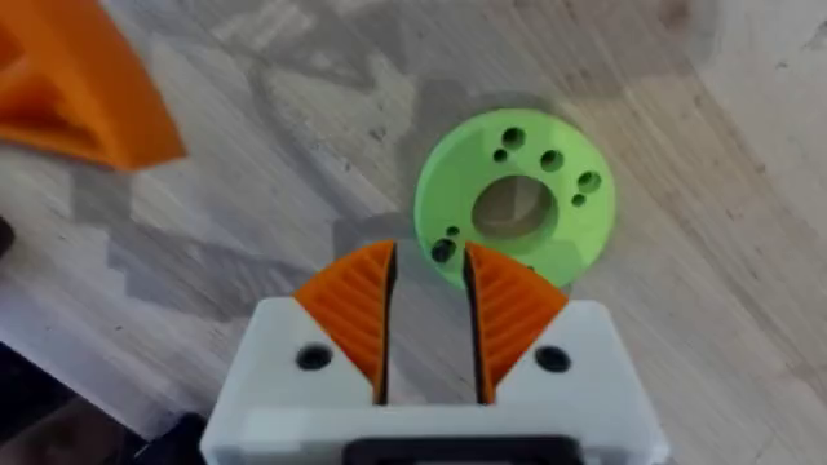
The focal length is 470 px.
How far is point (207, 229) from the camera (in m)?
0.240
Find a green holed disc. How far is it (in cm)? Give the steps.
Pixel: (509, 142)
Opposite edges: (416, 196), (614, 198)
Size in the image = sqrt((614 - 416)^2 + (198 - 196)^2) = 198 px
Physical size: about 8.7 cm
Depth = focal length * physical size / size in the image = 470 * 8.7 / 198 = 20.7 cm
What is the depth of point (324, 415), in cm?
12.0
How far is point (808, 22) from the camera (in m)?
0.194
